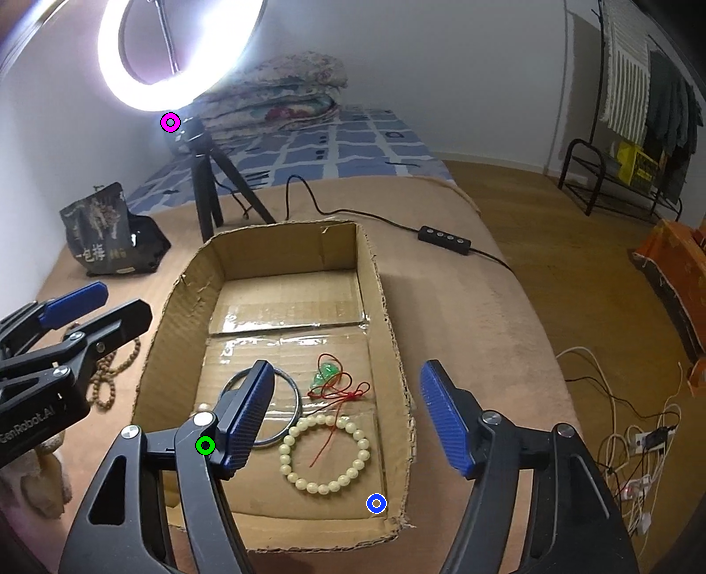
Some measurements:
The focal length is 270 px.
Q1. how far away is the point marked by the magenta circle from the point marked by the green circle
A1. 1224 millimetres

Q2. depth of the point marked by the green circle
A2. 61 millimetres

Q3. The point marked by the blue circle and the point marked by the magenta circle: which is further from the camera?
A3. the point marked by the magenta circle

